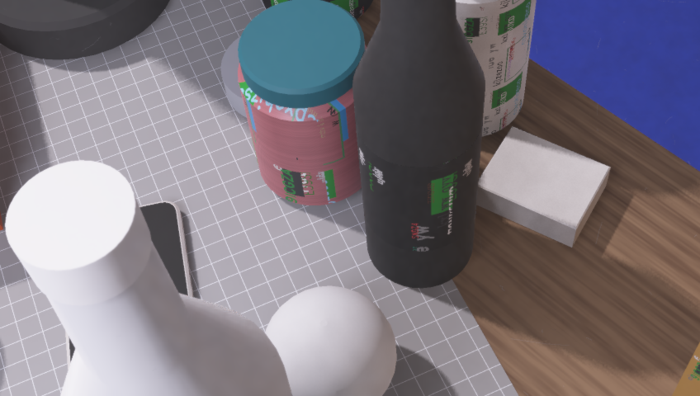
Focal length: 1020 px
the box near [541, 186] z distance from camera: 56.7 centimetres
the ball near [333, 343] depth value: 47.2 centimetres
distance to the spot at [110, 46] minus distance to the jar near [303, 99]: 15.3 centimetres
the ball near [333, 343] to the jar near [303, 99] dist: 12.4 centimetres
